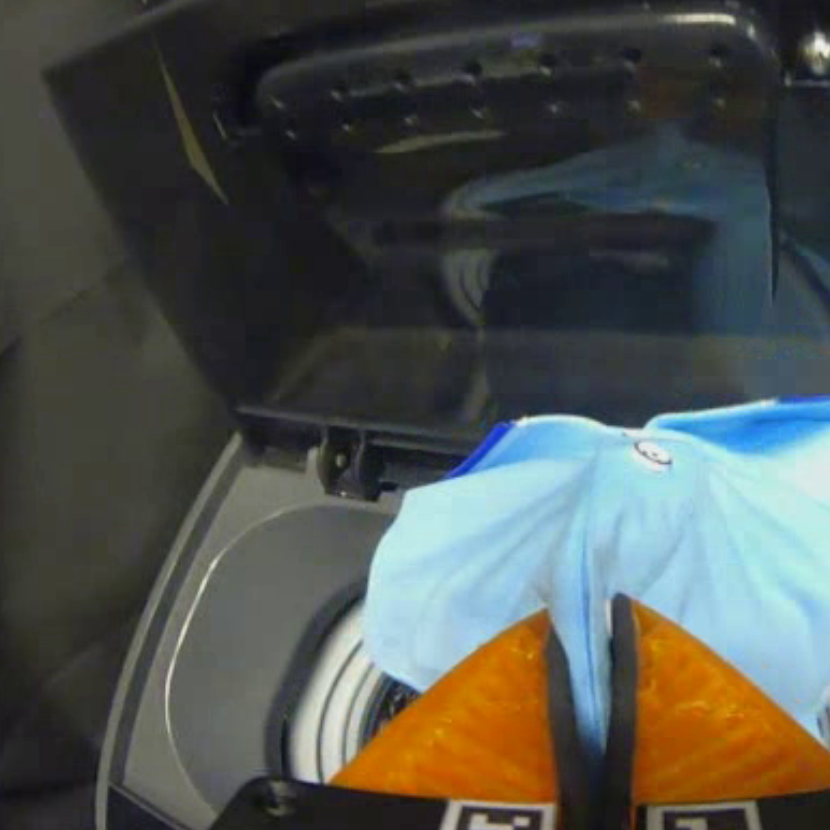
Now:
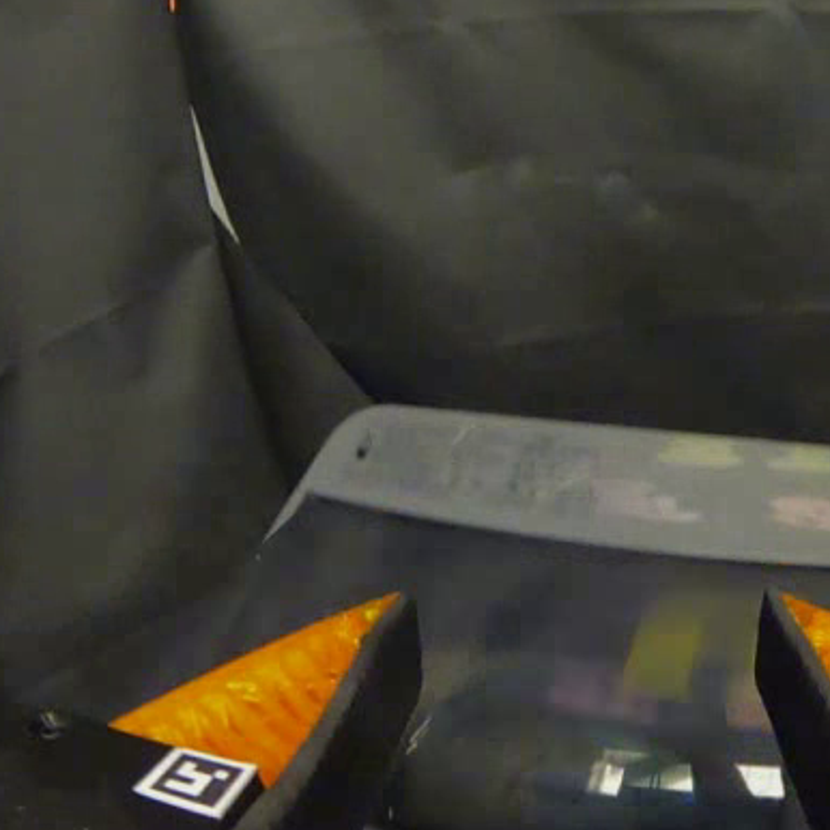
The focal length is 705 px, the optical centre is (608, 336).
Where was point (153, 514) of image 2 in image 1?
[165, 475]
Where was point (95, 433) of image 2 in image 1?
[101, 398]
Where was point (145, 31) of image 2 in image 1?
[113, 7]
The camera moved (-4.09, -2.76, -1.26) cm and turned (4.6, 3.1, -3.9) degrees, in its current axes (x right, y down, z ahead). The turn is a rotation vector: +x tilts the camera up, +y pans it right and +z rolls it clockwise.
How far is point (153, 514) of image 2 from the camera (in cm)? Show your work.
Match in image 1: (165, 475)
Lens distortion: too large to triangulate
Estimated depth ≈ 57.2 cm
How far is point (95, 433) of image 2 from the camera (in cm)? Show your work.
Match in image 1: (101, 398)
Lens distortion: too large to triangulate
Estimated depth ≈ 52.4 cm
